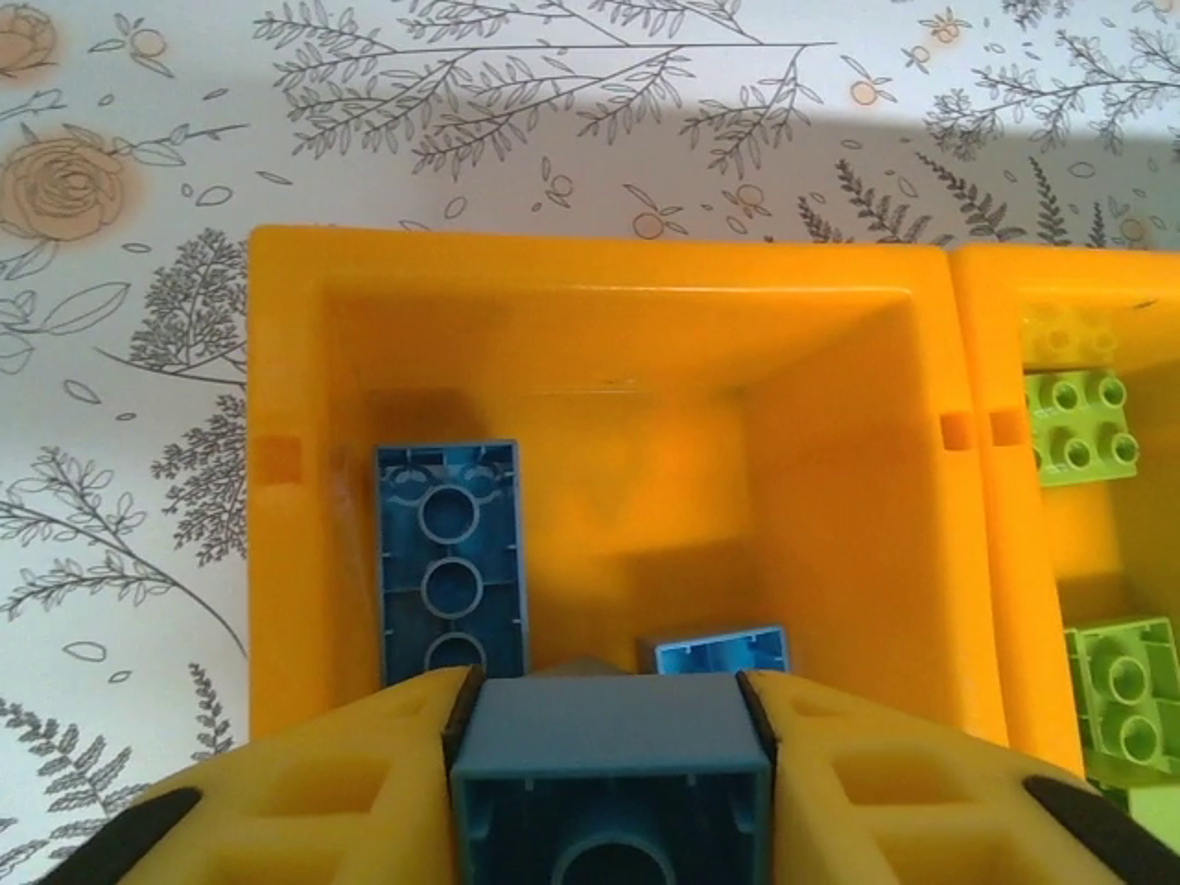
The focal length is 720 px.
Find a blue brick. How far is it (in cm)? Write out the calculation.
Pixel: (609, 773)
Endpoints: (450, 779), (769, 779)
Size in pixels = 769 - 450 = 319 px
True size: about 3.1 cm
Distance = focal length * true size / size in pixels = 720 * 3.1 / 319 = 7.0 cm
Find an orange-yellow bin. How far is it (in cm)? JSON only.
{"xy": [590, 257], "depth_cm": 11.6}
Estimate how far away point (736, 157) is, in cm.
21.3
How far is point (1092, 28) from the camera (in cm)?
25.1
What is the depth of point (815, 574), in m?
0.158
